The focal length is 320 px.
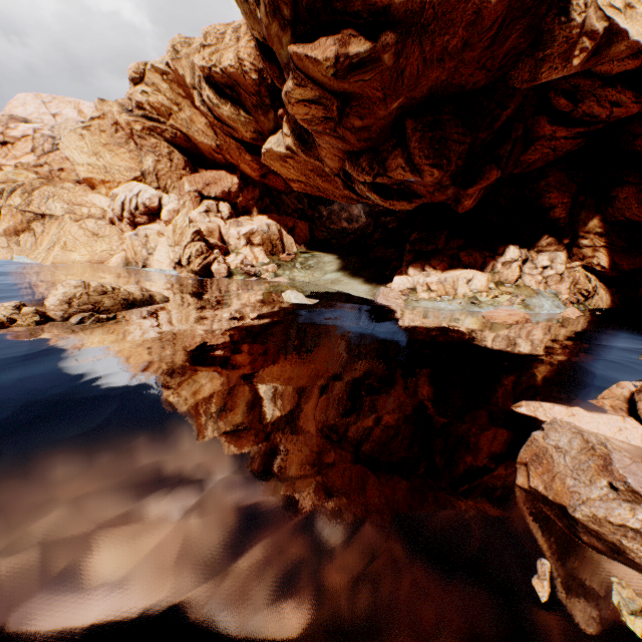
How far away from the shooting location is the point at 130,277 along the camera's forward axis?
139 feet

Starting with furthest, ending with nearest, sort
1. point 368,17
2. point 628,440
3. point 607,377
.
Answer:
point 368,17 > point 607,377 > point 628,440

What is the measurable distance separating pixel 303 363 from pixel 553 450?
456 inches

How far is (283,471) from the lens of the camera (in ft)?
31.9

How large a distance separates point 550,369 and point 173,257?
44918mm

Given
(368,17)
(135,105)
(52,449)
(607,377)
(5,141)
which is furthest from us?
(5,141)

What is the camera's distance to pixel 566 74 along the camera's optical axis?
984 inches

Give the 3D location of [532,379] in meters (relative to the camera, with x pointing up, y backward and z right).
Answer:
(-3.16, -17.28, 11.37)

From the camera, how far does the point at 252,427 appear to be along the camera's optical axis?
11.8 m

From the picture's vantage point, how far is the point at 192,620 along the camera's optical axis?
6000 mm

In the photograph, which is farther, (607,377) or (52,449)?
(607,377)

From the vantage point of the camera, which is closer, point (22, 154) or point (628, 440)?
point (628, 440)

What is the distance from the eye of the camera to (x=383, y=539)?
775 cm

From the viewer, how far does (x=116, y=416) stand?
12125 millimetres

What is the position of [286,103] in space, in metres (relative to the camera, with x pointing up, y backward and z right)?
(18.37, -27.16, -2.93)

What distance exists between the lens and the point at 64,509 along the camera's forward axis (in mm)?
8133

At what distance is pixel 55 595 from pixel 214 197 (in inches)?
2146

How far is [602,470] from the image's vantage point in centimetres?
762

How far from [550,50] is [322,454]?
105ft

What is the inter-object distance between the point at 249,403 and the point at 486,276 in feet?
106

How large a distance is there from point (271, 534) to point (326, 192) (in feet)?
152

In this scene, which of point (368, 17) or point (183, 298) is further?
point (183, 298)

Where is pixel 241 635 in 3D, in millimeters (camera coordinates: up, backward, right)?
(-5691, -5809, -1443)
